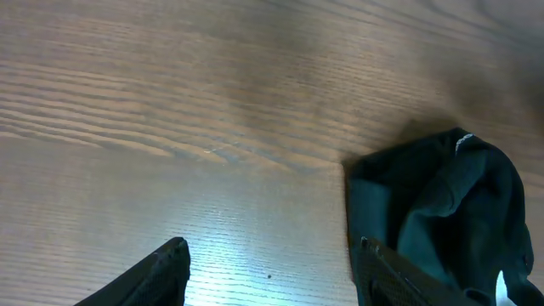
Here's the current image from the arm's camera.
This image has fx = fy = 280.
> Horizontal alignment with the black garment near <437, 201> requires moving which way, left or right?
Right.
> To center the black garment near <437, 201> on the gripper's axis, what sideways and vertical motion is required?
Right 153 mm / down 81 mm.
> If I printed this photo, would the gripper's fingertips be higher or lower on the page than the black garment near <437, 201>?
Lower.
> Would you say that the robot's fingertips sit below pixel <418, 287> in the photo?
No.
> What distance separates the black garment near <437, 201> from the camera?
257 mm.
